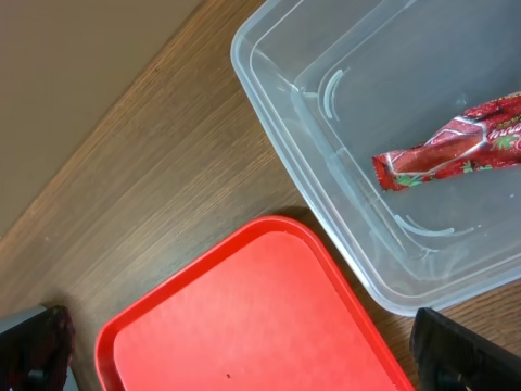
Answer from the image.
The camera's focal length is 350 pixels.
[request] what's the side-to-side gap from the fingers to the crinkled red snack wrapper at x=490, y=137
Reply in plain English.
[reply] For the fingers to line up with the crinkled red snack wrapper at x=490, y=137, the hand should shift 15.4 centimeters right.
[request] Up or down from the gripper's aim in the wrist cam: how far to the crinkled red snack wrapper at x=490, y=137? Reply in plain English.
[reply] In the wrist view, the vertical jog that puts the tool tip in line with the crinkled red snack wrapper at x=490, y=137 is 1.3 centimeters up.
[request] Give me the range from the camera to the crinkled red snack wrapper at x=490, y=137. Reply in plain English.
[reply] The camera sees the crinkled red snack wrapper at x=490, y=137 at a depth of 21.8 centimeters.
